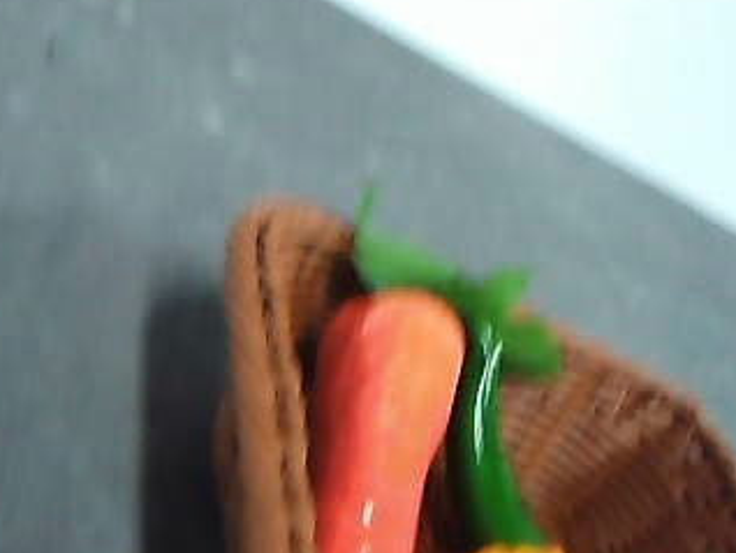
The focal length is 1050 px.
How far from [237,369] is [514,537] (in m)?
0.105

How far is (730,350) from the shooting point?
2.191ft

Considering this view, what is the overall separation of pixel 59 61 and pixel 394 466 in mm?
260

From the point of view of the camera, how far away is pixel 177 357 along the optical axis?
0.337 meters

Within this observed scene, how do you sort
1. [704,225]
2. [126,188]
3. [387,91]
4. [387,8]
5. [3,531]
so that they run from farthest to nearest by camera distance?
[704,225], [387,8], [387,91], [126,188], [3,531]

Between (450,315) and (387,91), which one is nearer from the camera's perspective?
(450,315)

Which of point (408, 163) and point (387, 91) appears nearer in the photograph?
point (408, 163)

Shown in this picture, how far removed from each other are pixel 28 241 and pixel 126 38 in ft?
0.613

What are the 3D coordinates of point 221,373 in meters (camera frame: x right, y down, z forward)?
(-0.049, 0.032, 0.344)

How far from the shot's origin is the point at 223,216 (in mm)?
424

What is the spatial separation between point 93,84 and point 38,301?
0.155 meters

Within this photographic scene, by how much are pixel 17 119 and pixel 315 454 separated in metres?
0.193

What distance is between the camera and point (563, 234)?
25.74 inches

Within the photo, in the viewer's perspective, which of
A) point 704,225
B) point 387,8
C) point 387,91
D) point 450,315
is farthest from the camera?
point 704,225

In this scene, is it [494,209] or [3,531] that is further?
[494,209]

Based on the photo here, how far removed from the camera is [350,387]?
281mm

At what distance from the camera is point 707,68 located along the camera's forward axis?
821mm

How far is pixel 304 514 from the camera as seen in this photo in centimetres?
21.6

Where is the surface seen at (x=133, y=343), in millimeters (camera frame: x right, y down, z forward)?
(-75, 21, 329)

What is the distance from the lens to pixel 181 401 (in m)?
0.321

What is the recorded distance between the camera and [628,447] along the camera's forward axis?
37.6cm

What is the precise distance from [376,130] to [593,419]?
272mm

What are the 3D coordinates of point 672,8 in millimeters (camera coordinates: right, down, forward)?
(216, -190, 789)
